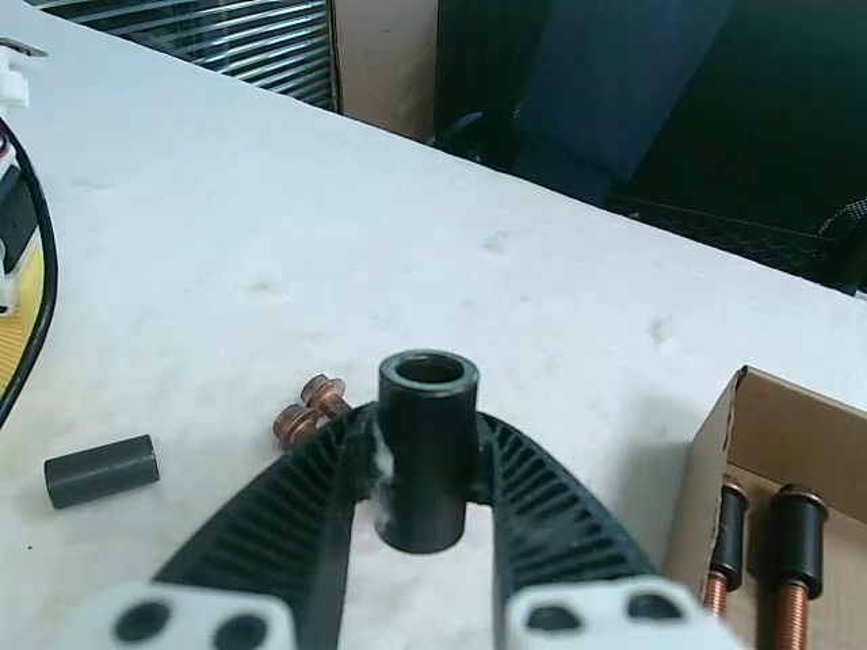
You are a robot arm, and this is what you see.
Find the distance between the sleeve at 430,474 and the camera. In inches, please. 5 inches or so.
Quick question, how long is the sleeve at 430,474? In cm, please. Best guess, 4 centimeters.
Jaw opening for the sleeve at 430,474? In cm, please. I'd put it at 2 centimeters.
